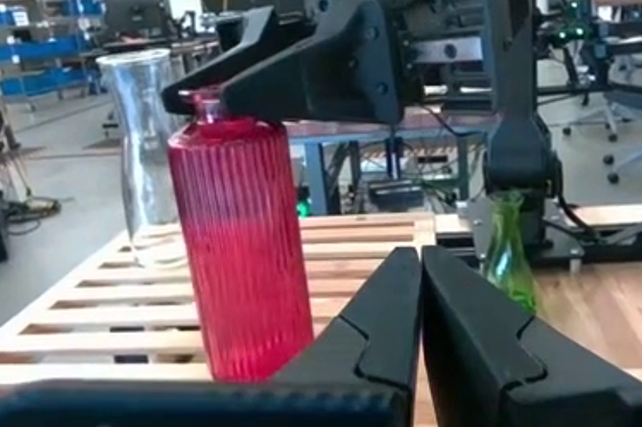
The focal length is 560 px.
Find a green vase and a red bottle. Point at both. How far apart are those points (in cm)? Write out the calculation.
Green vase: at (505, 268), depth ≈ 57.9 cm
Red bottle: at (227, 151), depth ≈ 21.8 cm
Difference across the image ≈ 22.1 cm
Depth difference = 57.9 - 21.8 = 36.1 cm
Straight-line distance = √(difference across the image² + depth difference²) = √(22.1² + 36.1²) = 42.3 cm
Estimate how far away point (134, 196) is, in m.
0.388
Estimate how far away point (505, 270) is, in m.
0.580
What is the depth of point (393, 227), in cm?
41.8
